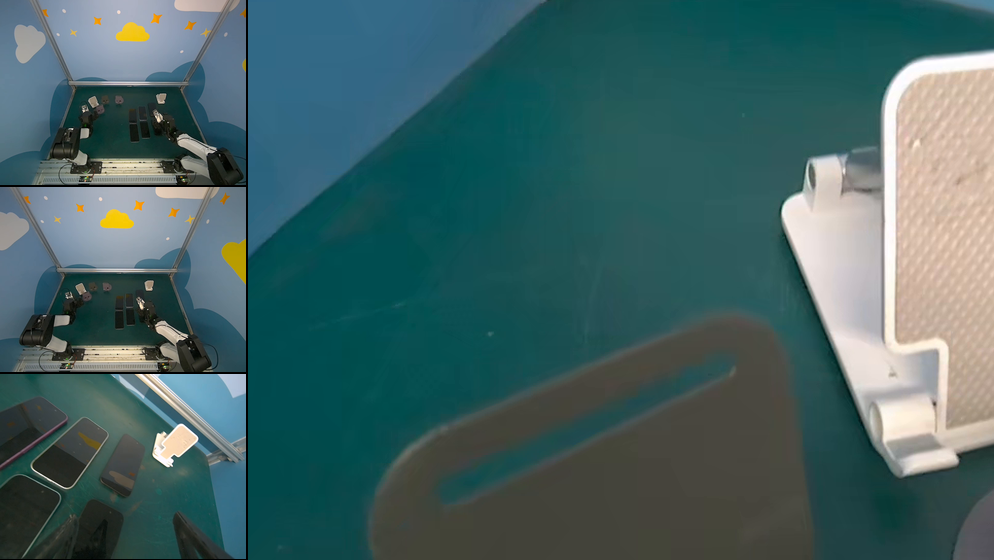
I'd like to know which is nearer the camera: pixel (739, 111) or pixel (648, 416).

pixel (648, 416)

Hey, which is nearer the camera, pixel (304, 305) or pixel (448, 176)?

pixel (304, 305)

If I'm looking through this camera, how far away is the olive stand @ (606, 548)? (Unit: centimetres) Just the number.

10.1

How far off is pixel (873, 498) from whoever took this picture? (Unit: centimetres) Just the number.

18.1

How far back from the lens is pixel (538, 509)? (Unit: centimetres) Just the number.

9.5

